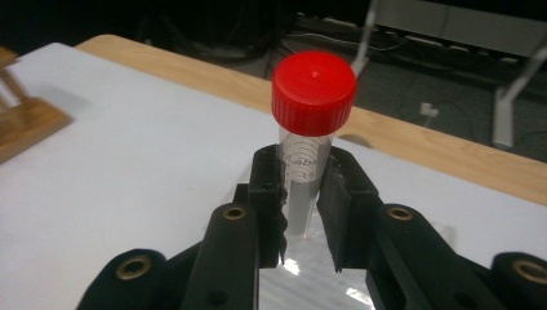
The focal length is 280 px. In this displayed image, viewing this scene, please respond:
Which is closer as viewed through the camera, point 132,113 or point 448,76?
point 132,113

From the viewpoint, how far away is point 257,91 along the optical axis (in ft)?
1.473

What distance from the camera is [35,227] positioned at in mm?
263

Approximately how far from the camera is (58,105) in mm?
385

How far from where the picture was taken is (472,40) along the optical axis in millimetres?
1331

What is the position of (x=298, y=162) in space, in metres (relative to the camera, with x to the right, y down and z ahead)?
(0.007, 0.002, 0.075)

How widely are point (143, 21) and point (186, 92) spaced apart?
4.108ft

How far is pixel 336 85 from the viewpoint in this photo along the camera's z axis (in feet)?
0.179

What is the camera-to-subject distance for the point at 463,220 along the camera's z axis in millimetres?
277

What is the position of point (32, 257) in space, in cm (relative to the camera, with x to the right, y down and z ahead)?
(-21.1, 9.1, 24.5)

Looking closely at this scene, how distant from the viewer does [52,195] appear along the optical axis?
0.943 feet

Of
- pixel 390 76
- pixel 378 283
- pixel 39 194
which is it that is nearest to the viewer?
pixel 378 283

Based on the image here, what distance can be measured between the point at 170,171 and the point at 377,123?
28.5cm

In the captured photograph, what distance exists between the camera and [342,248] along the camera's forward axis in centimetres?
7.8

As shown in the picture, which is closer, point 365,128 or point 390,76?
point 365,128

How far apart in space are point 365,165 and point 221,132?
18.0 centimetres

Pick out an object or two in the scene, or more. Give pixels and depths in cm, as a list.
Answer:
- red cap (314, 93): 5.4 cm

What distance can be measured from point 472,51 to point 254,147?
199.4 cm
